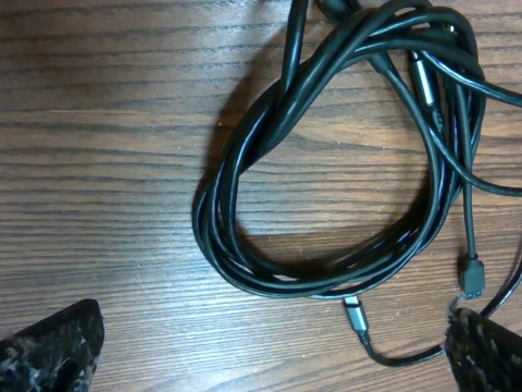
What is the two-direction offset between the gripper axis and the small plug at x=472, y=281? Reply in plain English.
The in-plane displacement from the gripper axis to the small plug at x=472, y=281 amounts to 12.5 centimeters right and 7.6 centimeters down.
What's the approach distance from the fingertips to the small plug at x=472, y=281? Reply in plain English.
The forward distance from the fingertips along the gripper's axis to the small plug at x=472, y=281 is 10.8 centimeters.
